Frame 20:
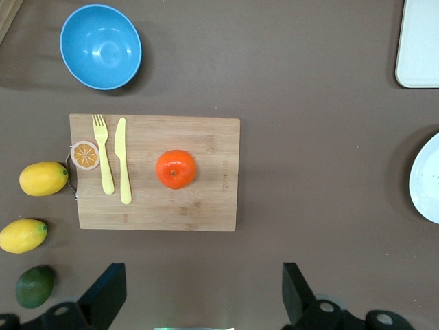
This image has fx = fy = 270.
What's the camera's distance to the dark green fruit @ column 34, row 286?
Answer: 21.2in
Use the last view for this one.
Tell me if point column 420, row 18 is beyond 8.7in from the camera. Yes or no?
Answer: yes
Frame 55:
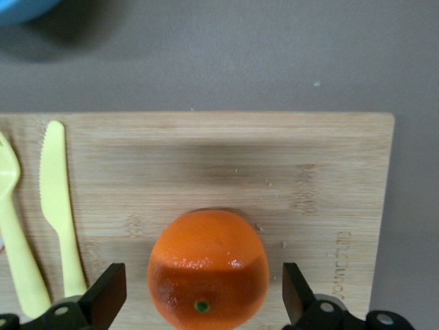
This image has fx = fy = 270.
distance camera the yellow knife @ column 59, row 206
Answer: 7.5in
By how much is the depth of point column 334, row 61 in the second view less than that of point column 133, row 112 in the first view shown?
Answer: 13.5in
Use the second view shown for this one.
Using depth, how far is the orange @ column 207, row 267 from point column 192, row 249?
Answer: 0.5in
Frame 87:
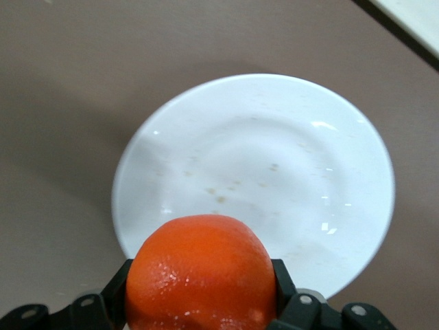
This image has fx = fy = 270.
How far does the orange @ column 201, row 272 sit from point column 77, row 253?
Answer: 8.2in
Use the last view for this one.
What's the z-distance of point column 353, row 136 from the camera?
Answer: 8.0in
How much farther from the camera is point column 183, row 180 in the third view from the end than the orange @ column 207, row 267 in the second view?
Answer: 13.5in
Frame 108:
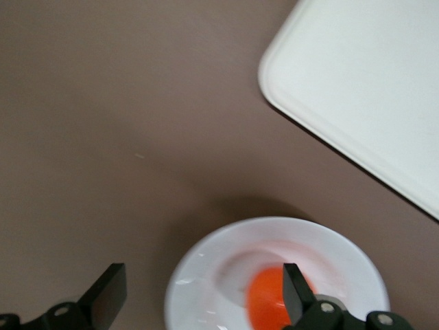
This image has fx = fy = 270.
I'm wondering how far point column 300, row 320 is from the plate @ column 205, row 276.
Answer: 8.3in
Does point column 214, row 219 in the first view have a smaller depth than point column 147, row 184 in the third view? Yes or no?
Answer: no
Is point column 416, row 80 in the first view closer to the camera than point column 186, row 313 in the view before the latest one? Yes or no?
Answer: no
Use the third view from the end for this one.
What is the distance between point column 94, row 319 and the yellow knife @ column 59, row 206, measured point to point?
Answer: 4.2in
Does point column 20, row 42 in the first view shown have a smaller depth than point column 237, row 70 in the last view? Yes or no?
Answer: no
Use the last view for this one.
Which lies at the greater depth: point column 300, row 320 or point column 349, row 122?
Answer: point column 349, row 122
